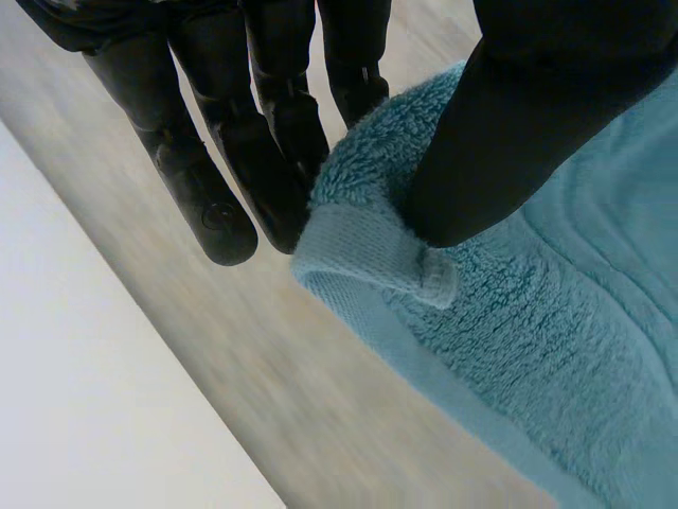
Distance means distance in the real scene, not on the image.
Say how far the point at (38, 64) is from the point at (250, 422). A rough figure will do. 66 centimetres.
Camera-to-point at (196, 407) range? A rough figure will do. 54 centimetres.
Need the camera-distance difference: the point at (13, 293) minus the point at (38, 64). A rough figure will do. -16 centimetres.
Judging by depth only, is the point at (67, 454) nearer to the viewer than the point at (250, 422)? Yes.
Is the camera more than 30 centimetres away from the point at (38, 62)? Yes.
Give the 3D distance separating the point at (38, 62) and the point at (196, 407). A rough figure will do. 61 centimetres.
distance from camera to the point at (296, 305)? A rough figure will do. 57 centimetres.
